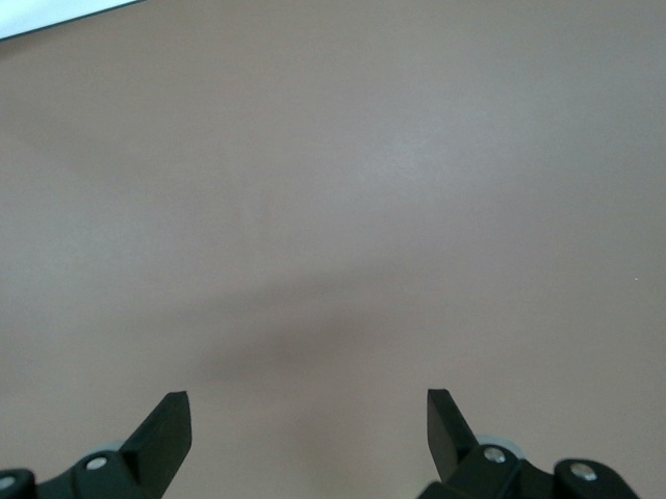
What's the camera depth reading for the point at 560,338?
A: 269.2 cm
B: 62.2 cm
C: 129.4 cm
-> B
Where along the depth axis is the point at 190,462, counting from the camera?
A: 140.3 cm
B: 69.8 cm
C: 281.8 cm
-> B
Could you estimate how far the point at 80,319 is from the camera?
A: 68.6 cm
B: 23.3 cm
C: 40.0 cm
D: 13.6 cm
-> A
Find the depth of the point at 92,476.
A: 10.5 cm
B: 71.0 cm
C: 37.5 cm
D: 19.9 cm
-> A
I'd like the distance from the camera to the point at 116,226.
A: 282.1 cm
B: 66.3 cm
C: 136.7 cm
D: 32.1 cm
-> B
